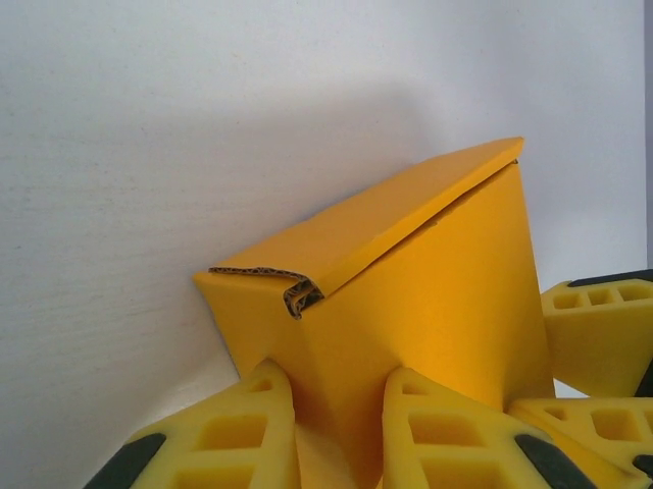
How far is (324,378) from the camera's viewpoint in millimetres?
79

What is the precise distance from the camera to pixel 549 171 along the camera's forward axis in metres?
0.276

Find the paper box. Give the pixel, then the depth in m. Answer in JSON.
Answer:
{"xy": [408, 276], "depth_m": 0.093}

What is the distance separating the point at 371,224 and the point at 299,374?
3.8cm

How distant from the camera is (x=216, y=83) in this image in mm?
105

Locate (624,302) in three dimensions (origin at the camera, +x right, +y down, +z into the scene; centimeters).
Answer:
(10.5, 2.0, 13.7)

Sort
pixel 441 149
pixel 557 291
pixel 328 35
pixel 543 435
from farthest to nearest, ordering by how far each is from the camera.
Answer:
pixel 441 149
pixel 557 291
pixel 328 35
pixel 543 435

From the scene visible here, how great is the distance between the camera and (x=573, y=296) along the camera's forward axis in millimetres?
149

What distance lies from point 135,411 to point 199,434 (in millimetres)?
36

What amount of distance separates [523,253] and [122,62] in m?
0.126

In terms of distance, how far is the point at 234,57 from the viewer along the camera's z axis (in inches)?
4.25

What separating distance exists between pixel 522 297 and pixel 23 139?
13.9 centimetres

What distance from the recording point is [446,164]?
13.3cm

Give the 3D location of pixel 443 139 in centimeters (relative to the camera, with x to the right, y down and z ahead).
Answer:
(5.5, -4.8, 18.2)

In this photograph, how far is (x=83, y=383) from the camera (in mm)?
84

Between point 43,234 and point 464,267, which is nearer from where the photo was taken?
point 43,234

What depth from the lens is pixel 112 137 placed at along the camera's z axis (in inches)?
3.44

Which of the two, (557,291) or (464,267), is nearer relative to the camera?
(464,267)
